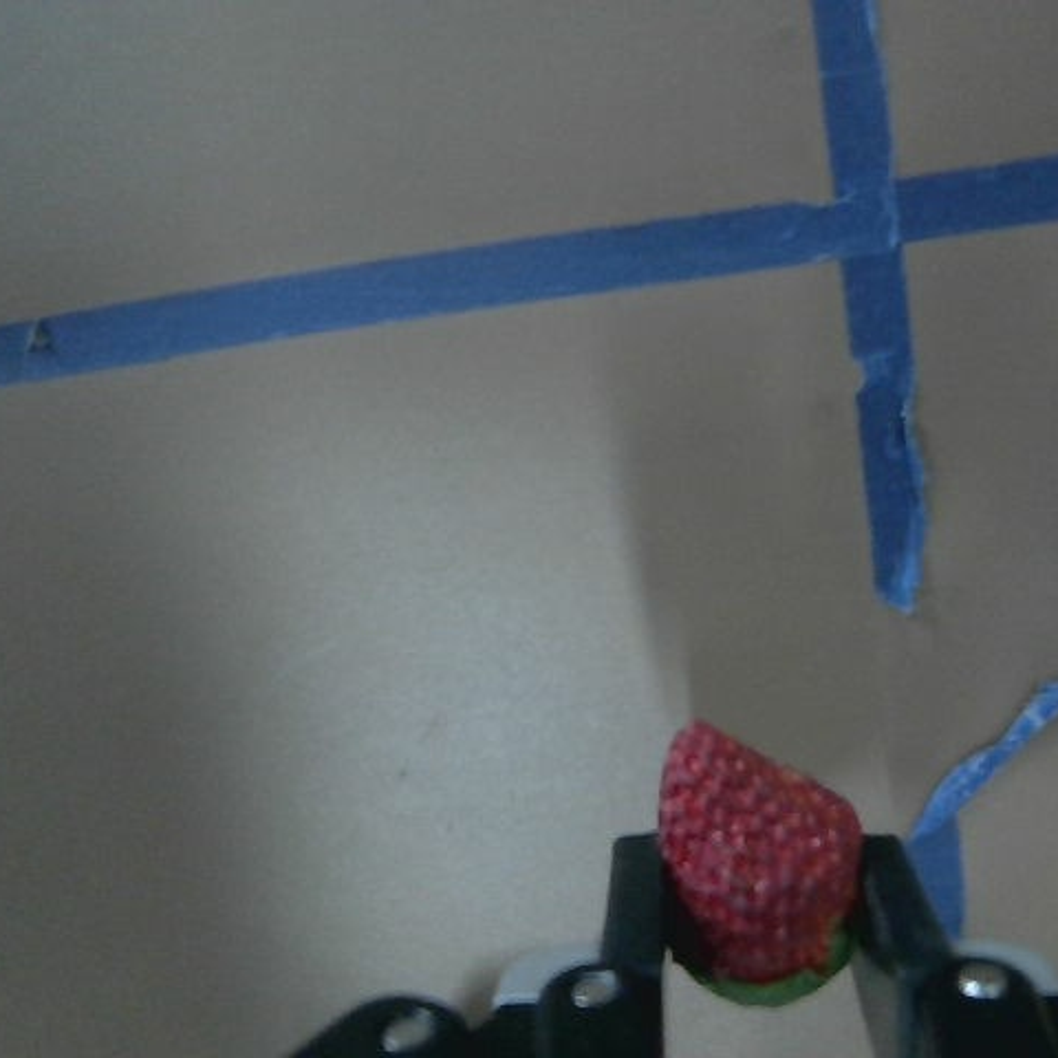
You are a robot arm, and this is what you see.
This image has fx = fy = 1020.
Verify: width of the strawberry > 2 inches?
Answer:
no
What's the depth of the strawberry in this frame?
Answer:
5.3 inches
